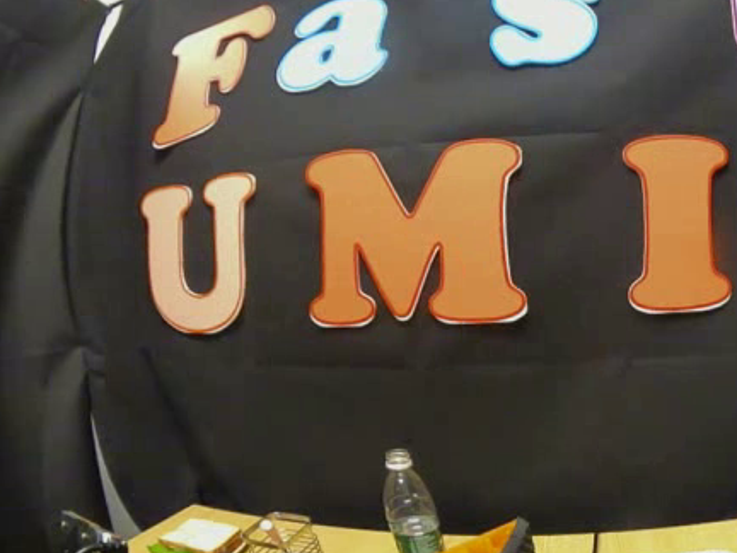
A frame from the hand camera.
> Point column 367, row 304 closer than point column 638, row 458?
No
> Between point column 499, row 294 and point column 528, row 465, how far is it?
~30.4 cm
> How far into the scene is point column 528, row 465, counting from the camera?
~78.0 cm
